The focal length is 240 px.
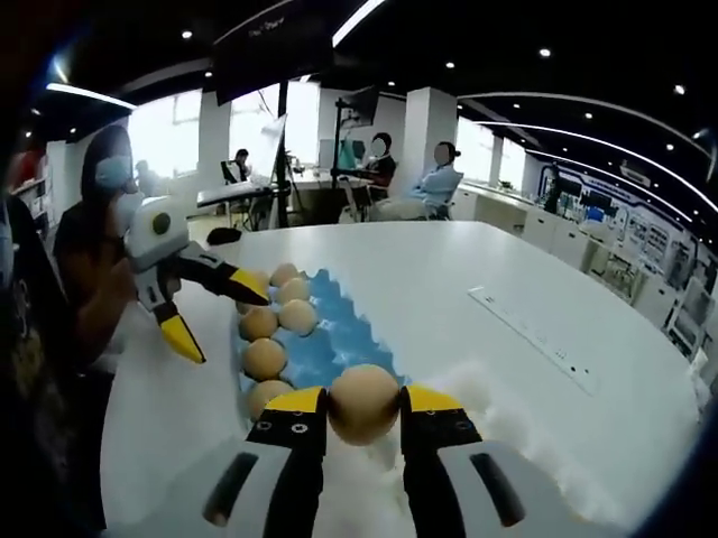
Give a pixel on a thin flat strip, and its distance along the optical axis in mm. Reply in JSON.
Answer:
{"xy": [527, 325], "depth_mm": 323}

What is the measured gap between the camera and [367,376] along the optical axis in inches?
4.52

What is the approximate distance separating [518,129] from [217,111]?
22.690 feet

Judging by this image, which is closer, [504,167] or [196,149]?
[196,149]

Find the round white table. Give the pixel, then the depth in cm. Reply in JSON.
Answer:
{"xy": [449, 263], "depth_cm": 52.0}

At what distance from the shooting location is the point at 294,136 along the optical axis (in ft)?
12.052

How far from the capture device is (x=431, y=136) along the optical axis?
350.0cm

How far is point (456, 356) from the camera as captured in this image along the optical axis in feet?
0.869

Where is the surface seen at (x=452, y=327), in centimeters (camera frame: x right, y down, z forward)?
(12.7, 7.2, 31.5)

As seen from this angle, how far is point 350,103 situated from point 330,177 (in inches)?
33.23

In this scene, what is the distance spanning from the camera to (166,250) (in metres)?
0.187

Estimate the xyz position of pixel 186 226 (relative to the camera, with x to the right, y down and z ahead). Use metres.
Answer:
(-0.199, -0.057, 0.207)

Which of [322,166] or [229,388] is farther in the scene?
[322,166]

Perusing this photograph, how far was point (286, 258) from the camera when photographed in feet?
1.579

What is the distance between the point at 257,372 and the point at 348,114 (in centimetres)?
196.8

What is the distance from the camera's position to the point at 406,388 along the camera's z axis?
112 mm

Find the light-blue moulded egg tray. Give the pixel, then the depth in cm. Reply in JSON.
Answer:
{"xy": [337, 336], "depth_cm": 24.3}

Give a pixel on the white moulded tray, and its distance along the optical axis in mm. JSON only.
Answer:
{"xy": [527, 443], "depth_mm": 125}

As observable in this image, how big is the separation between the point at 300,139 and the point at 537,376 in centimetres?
465.7

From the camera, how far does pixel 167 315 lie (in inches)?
5.86
